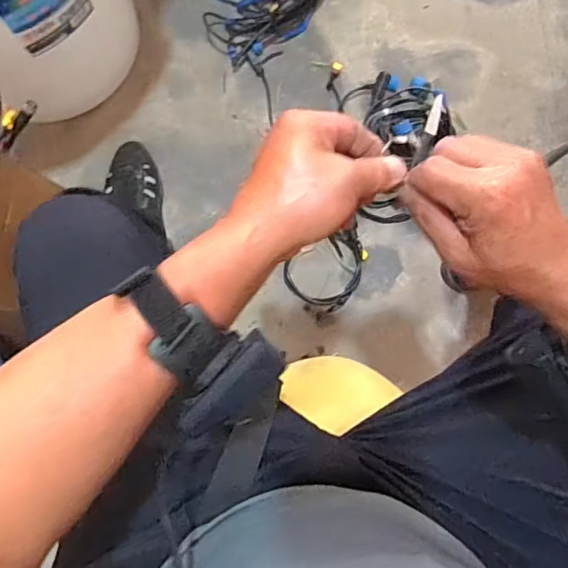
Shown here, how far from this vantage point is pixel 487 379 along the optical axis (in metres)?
0.508

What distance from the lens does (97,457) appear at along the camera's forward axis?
290 mm

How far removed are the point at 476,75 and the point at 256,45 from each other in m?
0.421

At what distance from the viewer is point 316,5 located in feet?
3.110

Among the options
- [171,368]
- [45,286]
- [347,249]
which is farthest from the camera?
[347,249]

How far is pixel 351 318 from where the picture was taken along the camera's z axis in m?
0.928

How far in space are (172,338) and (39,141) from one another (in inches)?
29.78

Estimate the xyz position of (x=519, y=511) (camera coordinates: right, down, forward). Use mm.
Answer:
(198, 183, 482)

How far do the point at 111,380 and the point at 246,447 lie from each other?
0.718 feet

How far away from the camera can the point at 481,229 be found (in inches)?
12.41

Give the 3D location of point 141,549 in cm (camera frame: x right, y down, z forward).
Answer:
(-10.8, 19.5, 45.2)

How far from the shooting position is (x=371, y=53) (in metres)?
0.941

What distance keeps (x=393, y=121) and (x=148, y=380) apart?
2.289ft

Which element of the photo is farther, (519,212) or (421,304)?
(421,304)

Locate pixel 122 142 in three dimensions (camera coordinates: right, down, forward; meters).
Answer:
(-0.289, -0.262, 0.924)

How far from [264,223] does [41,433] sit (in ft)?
0.499

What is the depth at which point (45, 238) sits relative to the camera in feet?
1.531

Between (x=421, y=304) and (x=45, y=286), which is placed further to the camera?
(x=421, y=304)

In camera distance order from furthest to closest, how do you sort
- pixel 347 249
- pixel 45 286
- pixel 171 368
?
pixel 347 249, pixel 45 286, pixel 171 368

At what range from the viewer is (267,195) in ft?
0.996

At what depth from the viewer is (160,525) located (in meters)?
0.454

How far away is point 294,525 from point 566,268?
0.226 m

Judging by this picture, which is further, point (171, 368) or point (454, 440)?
point (454, 440)
